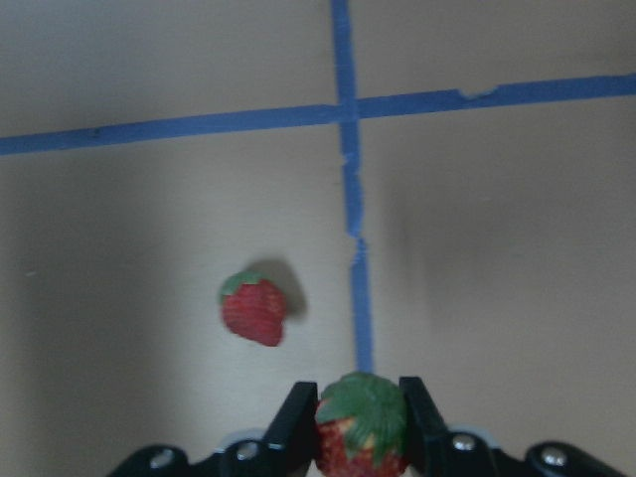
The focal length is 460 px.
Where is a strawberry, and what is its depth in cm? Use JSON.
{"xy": [252, 303], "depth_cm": 21.3}
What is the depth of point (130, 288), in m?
0.253
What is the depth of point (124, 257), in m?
0.252
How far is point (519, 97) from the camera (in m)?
0.214
